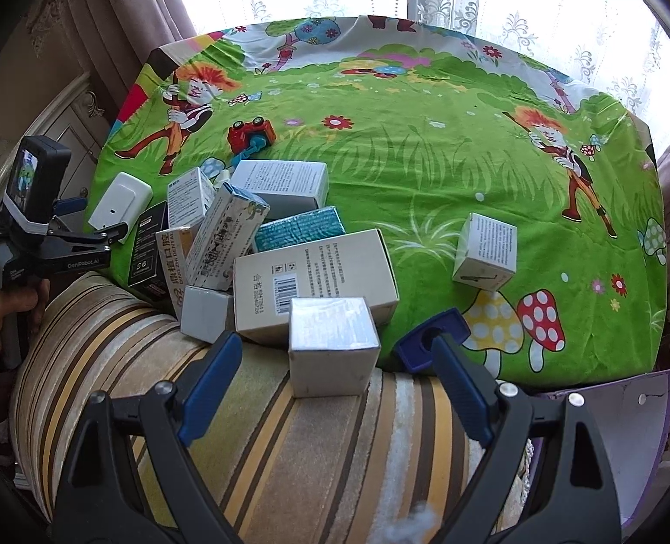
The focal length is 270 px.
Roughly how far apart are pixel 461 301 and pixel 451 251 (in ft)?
0.143

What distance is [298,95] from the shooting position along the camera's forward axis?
13.08 inches

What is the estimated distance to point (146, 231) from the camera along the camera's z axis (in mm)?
200

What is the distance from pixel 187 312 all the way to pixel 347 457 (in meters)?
0.135

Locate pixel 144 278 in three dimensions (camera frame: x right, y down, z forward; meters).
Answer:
(-0.157, 0.008, 0.179)

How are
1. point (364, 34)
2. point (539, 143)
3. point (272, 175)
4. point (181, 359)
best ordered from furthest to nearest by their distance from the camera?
point (364, 34)
point (539, 143)
point (272, 175)
point (181, 359)

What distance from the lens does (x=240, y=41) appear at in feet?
1.287

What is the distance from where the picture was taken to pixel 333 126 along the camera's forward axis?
0.943 feet

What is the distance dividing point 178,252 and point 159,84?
1.183ft

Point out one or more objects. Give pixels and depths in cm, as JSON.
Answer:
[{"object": "lone white box", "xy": [485, 252], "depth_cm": 16.2}, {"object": "striped cushion", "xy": [290, 445], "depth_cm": 10.6}, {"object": "small white box", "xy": [331, 345], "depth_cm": 11.0}]

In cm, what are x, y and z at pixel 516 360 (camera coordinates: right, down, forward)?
(14.2, 7.1, 16.6)

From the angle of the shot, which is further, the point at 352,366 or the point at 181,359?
the point at 181,359

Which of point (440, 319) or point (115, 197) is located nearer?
point (440, 319)

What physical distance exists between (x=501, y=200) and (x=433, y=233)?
0.092 m

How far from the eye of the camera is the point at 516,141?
0.263 meters

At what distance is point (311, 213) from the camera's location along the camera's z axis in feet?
0.645

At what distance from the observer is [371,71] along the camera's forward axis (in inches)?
14.11

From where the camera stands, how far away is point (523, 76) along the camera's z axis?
32.4 cm
